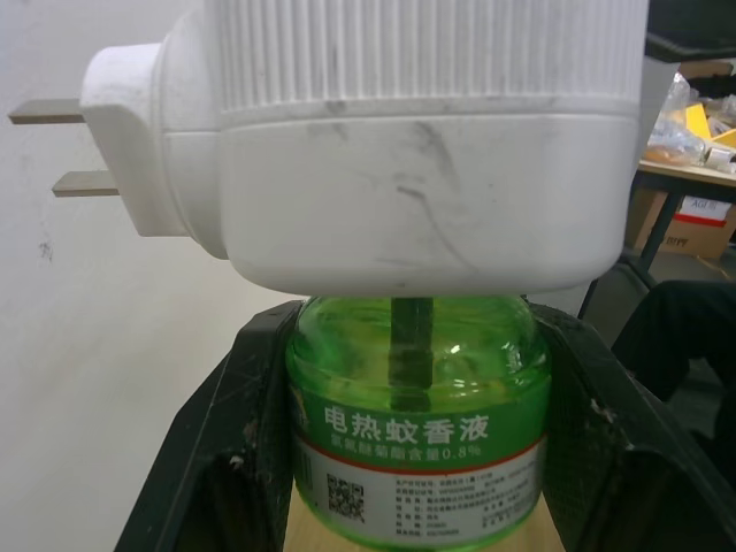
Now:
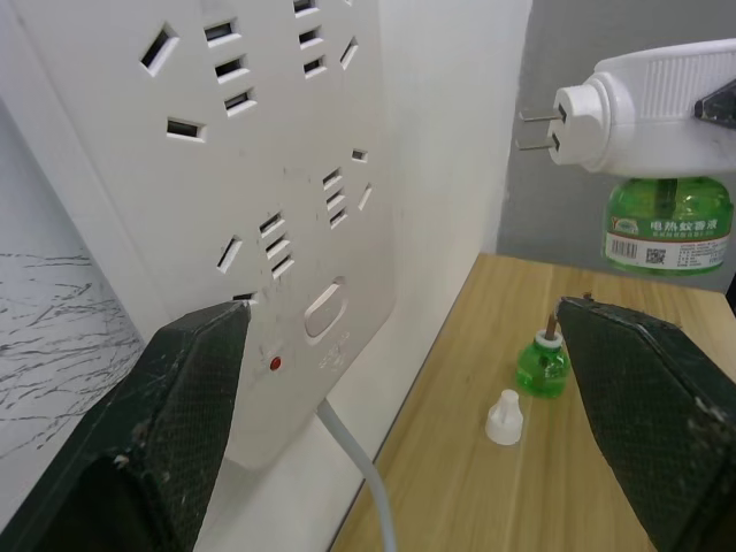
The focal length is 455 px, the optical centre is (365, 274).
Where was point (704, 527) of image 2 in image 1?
on the gripper
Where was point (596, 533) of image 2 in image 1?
out of view
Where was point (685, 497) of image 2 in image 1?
on the gripper
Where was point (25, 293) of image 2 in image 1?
out of view
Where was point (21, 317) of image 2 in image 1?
out of view
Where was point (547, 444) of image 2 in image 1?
out of view
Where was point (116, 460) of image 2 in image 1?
on the gripper
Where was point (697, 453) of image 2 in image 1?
on the gripper
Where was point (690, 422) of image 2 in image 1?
on the gripper
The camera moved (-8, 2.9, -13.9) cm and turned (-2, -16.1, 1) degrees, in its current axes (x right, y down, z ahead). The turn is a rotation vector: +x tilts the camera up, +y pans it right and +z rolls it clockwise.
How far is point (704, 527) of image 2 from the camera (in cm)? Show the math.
Same point in image 1: it moves with the camera, so can't triangulate
Depth ≈ 6.0 cm
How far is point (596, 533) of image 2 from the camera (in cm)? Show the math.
Same point in image 1: out of view, so can't triangulate
Depth ≈ 29.9 cm
